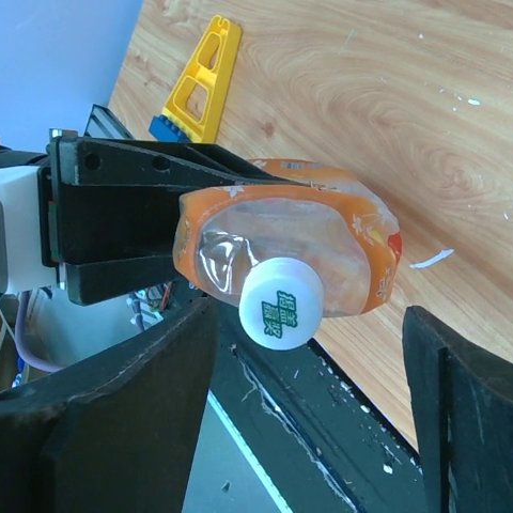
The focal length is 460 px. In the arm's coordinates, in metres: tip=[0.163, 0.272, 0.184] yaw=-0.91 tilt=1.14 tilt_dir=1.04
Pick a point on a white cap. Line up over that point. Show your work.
White cap: pixel (282, 296)
Spot straight below the gripper: (326, 309)
Offset right in the image ≈ -0.011 m
Offset up in the image ≈ 0.005 m
Image right, in the arm's axes = (cos(yaw), sin(yaw)) = (cos(-0.91), sin(-0.91)) = (0.614, -0.790)
Image up, in the arm's axes = (-sin(yaw), cos(yaw)) = (0.790, 0.614)
Move = offset right × image right + offset up × image up = -0.011 × (0.614, -0.790) + 0.005 × (0.790, 0.614) = (-0.003, 0.012) m
New position = tip + move = (0.163, 0.272) + (-0.003, 0.012) = (0.160, 0.284) m
Length of the move = √((-0.003)² + 0.012²) = 0.012 m
Lined up before the move (within 0.02 m)? 0.012 < 0.02, so yes
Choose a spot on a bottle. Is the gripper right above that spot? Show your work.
Bottle: pixel (320, 253)
Spot straight below the gripper: (326, 309)
Offset right in the image ≈ -0.022 m
Offset up in the image ≈ 0.024 m
Image right, in the arm's axes = (cos(yaw), sin(yaw)) = (cos(-0.91), sin(-0.91)) = (0.614, -0.790)
Image up, in the arm's axes = (-sin(yaw), cos(yaw)) = (0.790, 0.614)
Move = offset right × image right + offset up × image up = -0.022 × (0.614, -0.790) + 0.024 × (0.790, 0.614) = (0.005, 0.032) m
New position = tip + move = (0.163, 0.272) + (0.005, 0.032) = (0.168, 0.304) m
Length of the move = √(0.005² + 0.032²) = 0.032 m
Lined up (within 0.02 m)? 0.032 ≥ 0.02, so no
